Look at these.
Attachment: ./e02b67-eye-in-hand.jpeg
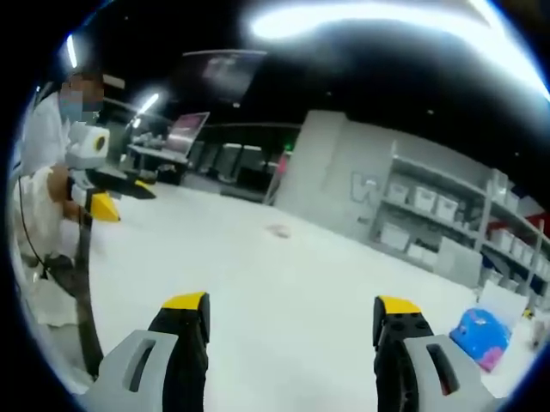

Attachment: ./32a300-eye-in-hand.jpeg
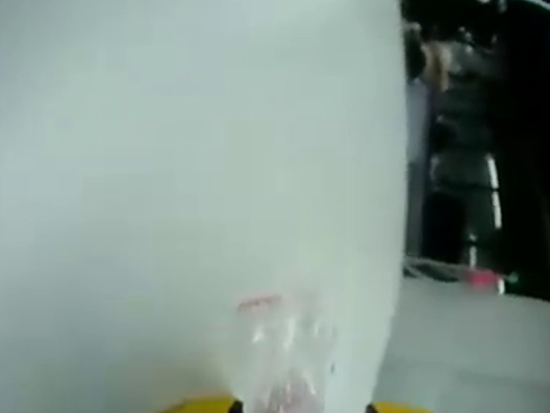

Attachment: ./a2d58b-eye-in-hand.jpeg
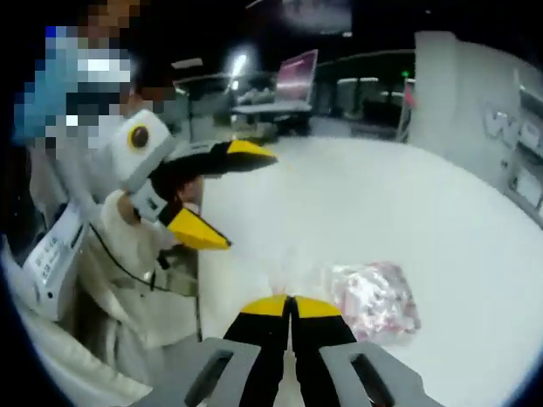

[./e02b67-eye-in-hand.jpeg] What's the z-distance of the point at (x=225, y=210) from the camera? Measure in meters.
~0.63 m
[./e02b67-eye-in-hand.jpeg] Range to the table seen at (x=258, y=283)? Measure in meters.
~0.24 m
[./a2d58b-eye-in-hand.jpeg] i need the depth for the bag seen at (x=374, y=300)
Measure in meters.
~0.13 m
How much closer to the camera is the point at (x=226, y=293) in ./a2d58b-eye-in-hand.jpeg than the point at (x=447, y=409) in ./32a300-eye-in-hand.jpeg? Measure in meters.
1.52 m
